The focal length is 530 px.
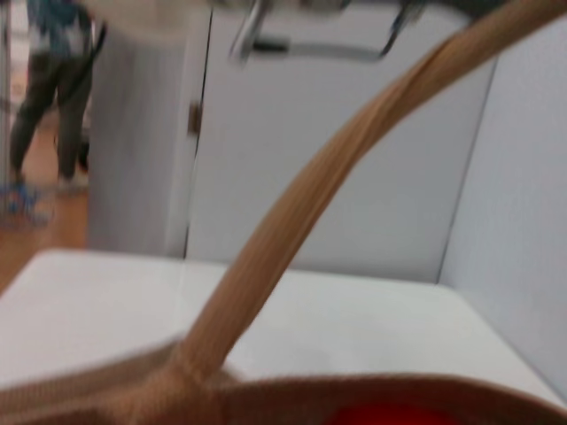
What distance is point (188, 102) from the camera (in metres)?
0.72

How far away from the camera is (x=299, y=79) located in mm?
736

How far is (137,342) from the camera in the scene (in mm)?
534

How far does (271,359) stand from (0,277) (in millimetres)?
1770

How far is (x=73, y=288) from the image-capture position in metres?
0.62

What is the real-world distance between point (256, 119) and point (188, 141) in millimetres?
98

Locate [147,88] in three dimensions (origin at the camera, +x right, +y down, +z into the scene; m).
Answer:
(-0.224, -0.197, 0.850)

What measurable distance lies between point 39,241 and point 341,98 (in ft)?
6.69

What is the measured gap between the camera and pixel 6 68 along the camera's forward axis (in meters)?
2.35

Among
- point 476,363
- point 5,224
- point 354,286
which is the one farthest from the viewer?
point 5,224

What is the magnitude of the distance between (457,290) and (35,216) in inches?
94.89

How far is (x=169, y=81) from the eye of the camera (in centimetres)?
74.5

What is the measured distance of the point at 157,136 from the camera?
79.8 centimetres

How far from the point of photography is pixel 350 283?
77.2 centimetres

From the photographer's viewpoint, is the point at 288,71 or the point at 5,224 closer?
the point at 288,71

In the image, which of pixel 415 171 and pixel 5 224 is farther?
pixel 5 224

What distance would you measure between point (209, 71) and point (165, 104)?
0.09 m

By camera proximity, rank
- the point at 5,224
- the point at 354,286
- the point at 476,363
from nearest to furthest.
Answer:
the point at 476,363 < the point at 354,286 < the point at 5,224

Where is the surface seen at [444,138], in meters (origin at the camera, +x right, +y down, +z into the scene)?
(0.226, -0.110, 0.786)

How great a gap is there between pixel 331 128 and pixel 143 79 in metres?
0.33

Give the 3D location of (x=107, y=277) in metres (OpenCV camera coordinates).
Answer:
(-0.224, 0.079, 0.665)

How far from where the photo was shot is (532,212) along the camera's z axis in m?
0.65

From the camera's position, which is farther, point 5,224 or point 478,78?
point 5,224
